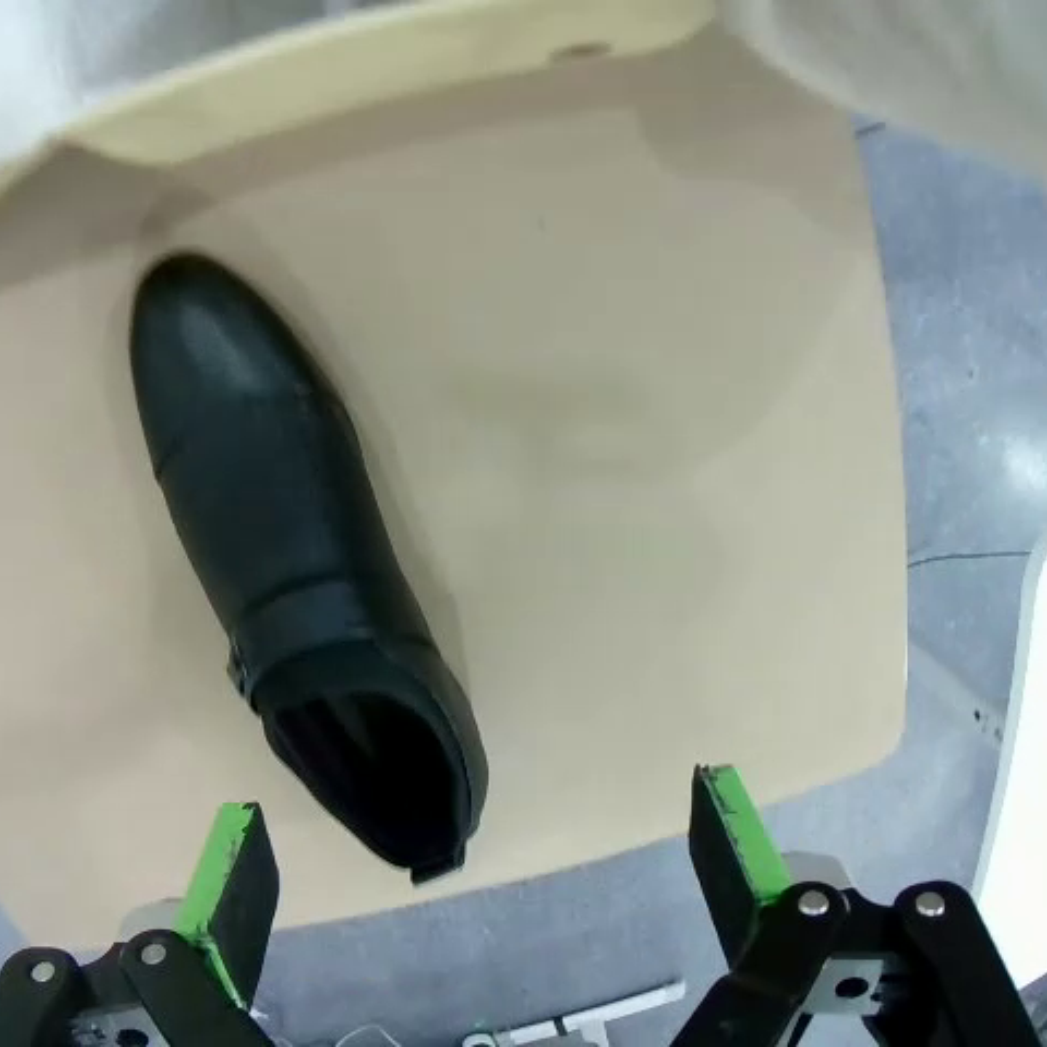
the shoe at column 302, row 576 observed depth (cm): 27
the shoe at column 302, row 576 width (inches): 3
